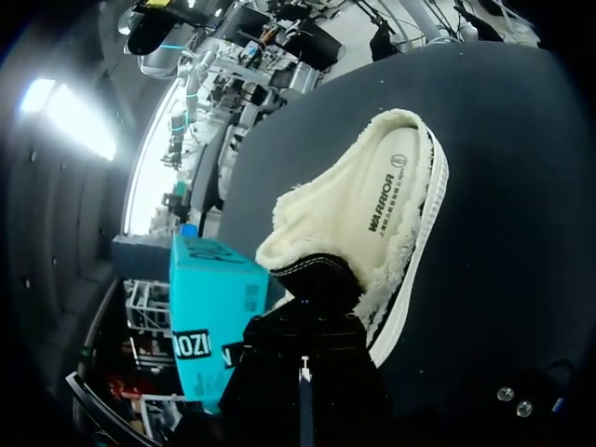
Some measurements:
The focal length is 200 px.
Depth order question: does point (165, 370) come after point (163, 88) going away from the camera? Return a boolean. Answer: false
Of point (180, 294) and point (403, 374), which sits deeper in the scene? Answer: point (180, 294)
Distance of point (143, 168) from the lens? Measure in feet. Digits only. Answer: 12.1
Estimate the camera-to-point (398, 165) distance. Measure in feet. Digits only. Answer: 0.5
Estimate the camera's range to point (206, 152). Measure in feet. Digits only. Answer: 5.6
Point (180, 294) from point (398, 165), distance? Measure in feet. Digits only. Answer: 1.0
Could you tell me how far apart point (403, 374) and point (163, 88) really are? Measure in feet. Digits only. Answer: 21.5
